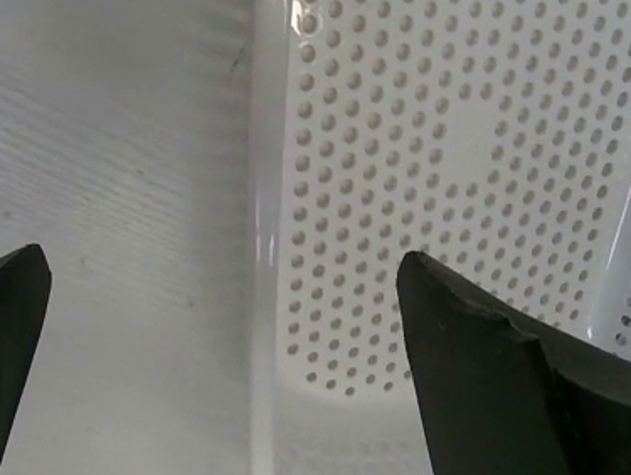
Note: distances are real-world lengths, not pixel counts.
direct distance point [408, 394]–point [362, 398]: 2.7 centimeters.
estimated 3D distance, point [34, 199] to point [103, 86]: 5.6 centimeters.
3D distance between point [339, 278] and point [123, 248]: 10.5 centimeters.
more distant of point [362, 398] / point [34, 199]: Point [362, 398].
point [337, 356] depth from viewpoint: 34.7 centimeters.
